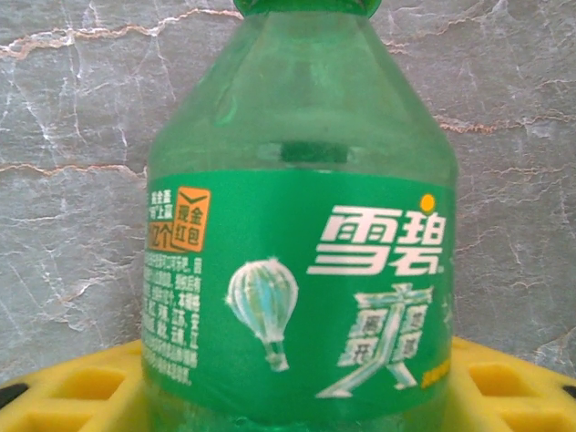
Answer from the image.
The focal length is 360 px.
Q: What's the range from the camera to the green bottle at (302, 271)? No need to be exact.
A: Around 53 mm.
Q: i need the depth for the surface at (262, 94)
No need to be exact.
A: Around 60 mm.
Q: Identify the one closer to the camera: the surface at (538, 175) or the surface at (54, 213).
A: The surface at (54, 213).
Q: What's the range from the camera to the surface at (188, 119)? No need to be exact.
A: Around 64 mm.
Q: What's the distance from my viewpoint to the surface at (99, 178)? No need to be exact.
A: Around 100 mm.
Q: Give me the direct distance from the green bottle at (302, 271) to the surface at (73, 247). No need to be exact.
A: Around 77 mm.
Q: What is the depth value of the surface at (28, 138)? No need to be exact.
A: Around 98 mm.
